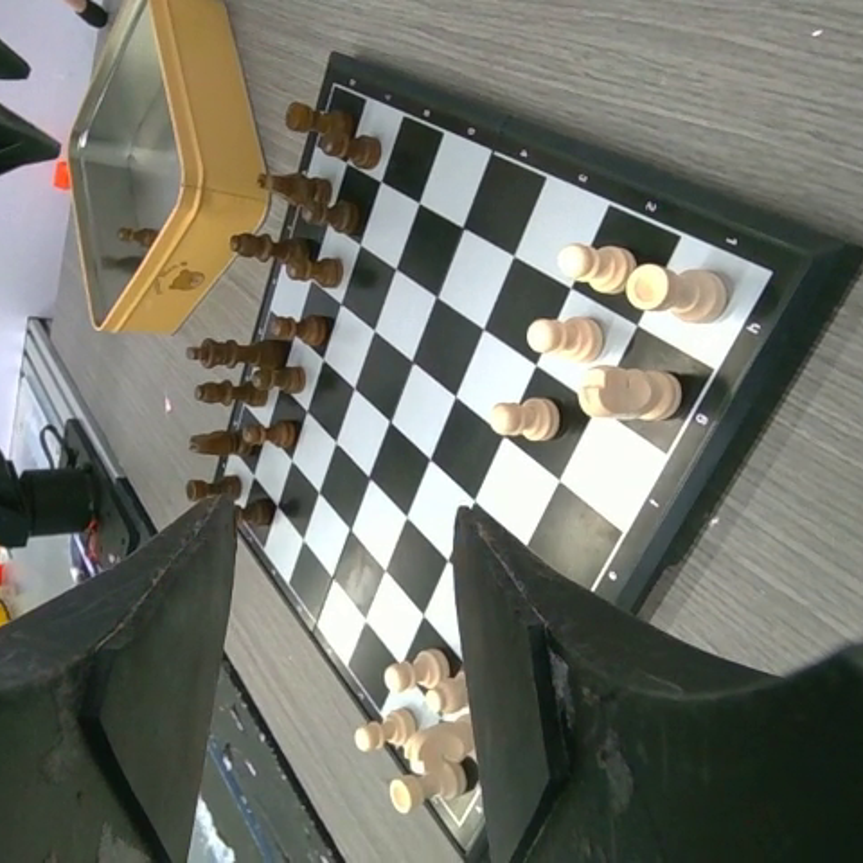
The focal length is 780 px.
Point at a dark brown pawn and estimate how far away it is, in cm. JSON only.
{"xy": [315, 324], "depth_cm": 40.6}
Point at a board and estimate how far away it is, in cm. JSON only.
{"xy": [486, 189], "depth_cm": 31.8}
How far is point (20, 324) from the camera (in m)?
0.935
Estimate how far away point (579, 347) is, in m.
0.271
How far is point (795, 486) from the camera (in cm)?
23.9
